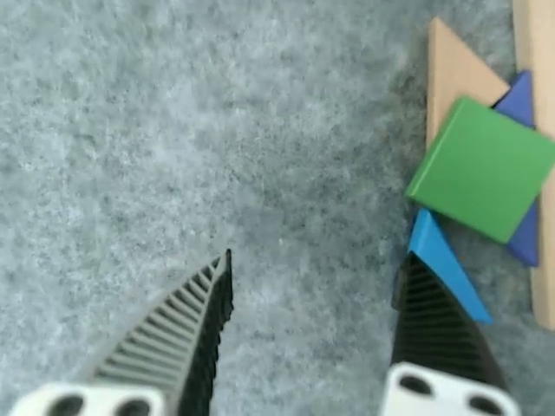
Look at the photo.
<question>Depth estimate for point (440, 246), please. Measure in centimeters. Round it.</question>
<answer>13 centimeters</answer>
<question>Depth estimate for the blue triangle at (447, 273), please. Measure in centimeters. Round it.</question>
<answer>13 centimeters</answer>
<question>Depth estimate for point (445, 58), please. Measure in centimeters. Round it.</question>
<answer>13 centimeters</answer>
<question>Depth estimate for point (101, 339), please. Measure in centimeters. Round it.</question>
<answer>15 centimeters</answer>
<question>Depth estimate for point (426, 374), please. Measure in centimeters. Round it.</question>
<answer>8 centimeters</answer>
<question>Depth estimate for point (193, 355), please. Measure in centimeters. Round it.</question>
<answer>8 centimeters</answer>
